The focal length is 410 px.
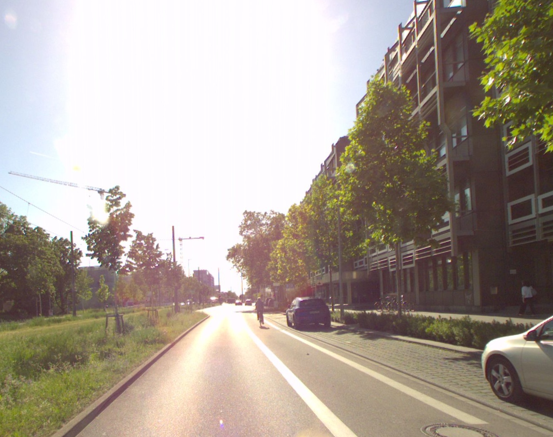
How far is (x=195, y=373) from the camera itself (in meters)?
8.42

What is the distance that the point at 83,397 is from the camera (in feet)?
18.1

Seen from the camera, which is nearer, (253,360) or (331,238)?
(253,360)

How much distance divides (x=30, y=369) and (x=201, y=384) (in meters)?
3.69

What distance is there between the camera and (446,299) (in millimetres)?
26691

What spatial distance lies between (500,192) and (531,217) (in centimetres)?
246

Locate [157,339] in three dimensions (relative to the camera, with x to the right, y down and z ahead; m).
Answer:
(-4.31, 4.25, 13.75)

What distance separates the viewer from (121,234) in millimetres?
15224

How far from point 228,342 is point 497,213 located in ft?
53.9

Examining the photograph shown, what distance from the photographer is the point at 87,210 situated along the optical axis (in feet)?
51.1

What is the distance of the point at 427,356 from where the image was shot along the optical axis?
10.3 meters

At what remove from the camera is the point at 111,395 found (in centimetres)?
569

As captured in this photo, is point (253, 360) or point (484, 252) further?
point (484, 252)

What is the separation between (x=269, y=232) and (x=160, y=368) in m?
61.3

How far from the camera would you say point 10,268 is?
55264 mm

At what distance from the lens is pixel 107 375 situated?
7.51m

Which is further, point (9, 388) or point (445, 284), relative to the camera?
point (445, 284)

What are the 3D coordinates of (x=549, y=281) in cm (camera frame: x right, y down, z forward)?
(1315, 329, 2224)

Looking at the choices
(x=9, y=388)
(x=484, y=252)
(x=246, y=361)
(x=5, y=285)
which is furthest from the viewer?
(x=5, y=285)

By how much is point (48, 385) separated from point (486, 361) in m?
7.06

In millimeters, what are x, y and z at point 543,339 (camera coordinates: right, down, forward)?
(3298, 1538, 5533)

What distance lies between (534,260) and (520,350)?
20.1 m

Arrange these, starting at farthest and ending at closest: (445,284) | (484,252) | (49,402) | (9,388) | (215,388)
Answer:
1. (445,284)
2. (484,252)
3. (215,388)
4. (9,388)
5. (49,402)
